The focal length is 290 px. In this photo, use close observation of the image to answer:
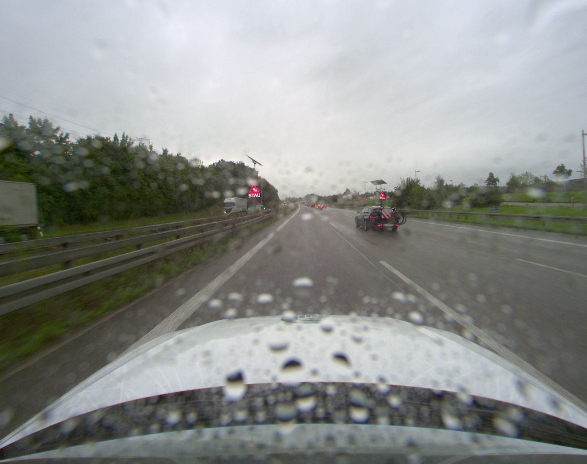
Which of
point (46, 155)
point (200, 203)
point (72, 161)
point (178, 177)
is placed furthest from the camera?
point (200, 203)

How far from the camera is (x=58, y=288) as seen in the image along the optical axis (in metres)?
4.11

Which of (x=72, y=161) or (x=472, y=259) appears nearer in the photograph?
(x=472, y=259)

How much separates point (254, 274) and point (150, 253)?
7.44 feet

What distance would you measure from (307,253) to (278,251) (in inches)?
41.8

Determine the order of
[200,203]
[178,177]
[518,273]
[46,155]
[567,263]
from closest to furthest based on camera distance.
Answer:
[518,273] → [567,263] → [46,155] → [178,177] → [200,203]

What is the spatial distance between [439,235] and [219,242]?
10.0 metres

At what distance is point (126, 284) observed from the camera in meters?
5.32

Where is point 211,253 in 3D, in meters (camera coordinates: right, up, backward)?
(-2.50, -0.64, -9.23)

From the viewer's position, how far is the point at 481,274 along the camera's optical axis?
6.33 metres

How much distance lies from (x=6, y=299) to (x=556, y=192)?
64126mm

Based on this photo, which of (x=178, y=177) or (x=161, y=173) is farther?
(x=178, y=177)

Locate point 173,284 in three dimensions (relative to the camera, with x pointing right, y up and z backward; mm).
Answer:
(-2385, -1017, -6080)

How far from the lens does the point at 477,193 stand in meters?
32.1

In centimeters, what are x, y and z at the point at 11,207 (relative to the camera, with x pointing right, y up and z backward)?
(-1559, 138, -1673)

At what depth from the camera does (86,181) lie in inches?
1460

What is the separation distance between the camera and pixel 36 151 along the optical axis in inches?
1296

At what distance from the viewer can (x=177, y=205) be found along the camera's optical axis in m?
63.5

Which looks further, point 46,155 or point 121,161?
point 121,161

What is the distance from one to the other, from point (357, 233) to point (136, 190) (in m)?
43.3

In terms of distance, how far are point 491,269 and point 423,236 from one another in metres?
7.04

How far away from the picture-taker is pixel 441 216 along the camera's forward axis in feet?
96.7

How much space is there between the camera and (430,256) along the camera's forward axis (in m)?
8.44
